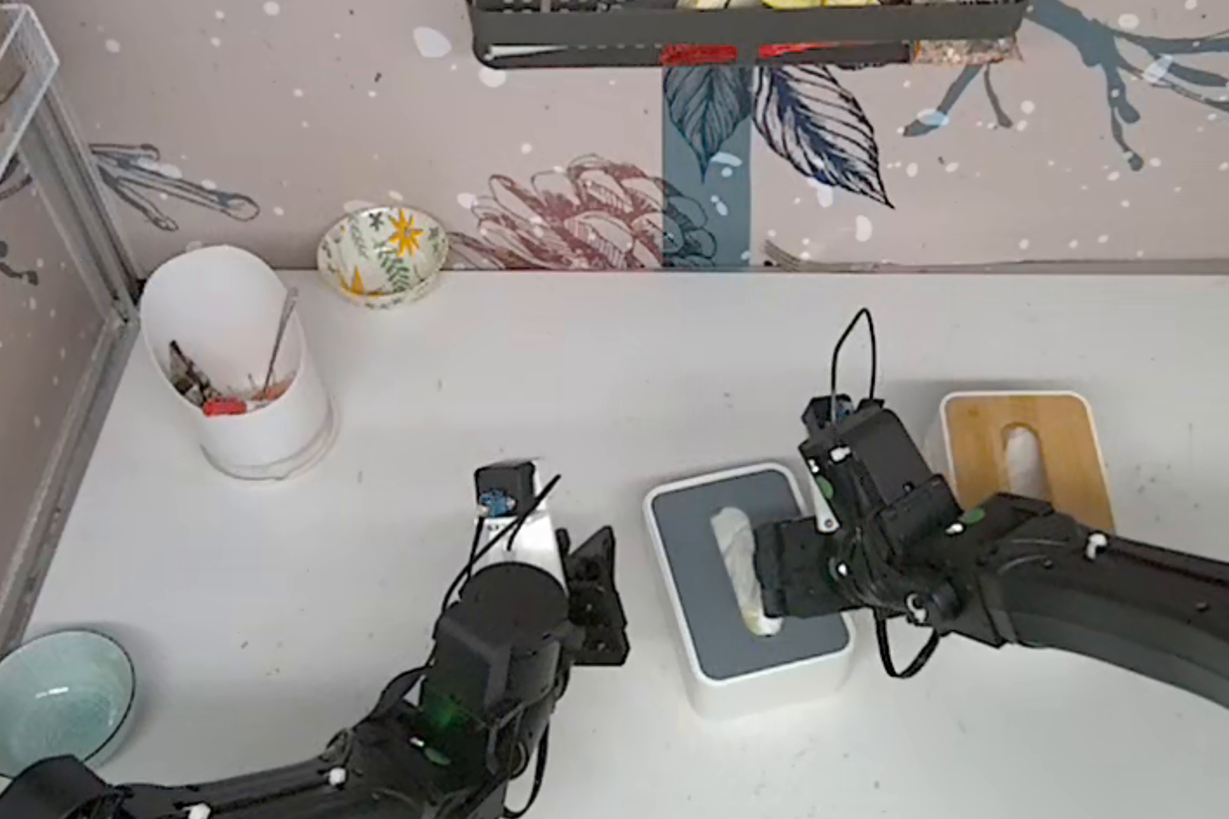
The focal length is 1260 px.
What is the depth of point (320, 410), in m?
1.088
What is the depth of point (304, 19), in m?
1.069
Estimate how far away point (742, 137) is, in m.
1.179
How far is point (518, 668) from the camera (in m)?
0.675
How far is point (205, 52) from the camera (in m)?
1.083
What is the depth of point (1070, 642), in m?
0.641
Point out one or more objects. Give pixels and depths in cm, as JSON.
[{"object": "white tissue box left base", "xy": [764, 696], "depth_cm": 92.8}, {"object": "white utensil holder cup", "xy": [224, 325], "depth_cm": 101.8}, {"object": "floral patterned small bowl", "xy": [372, 254], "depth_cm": 122.7}]
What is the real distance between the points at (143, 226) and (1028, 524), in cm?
91.2
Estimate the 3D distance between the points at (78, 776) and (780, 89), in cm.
84.5
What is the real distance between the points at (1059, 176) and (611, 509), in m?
0.554
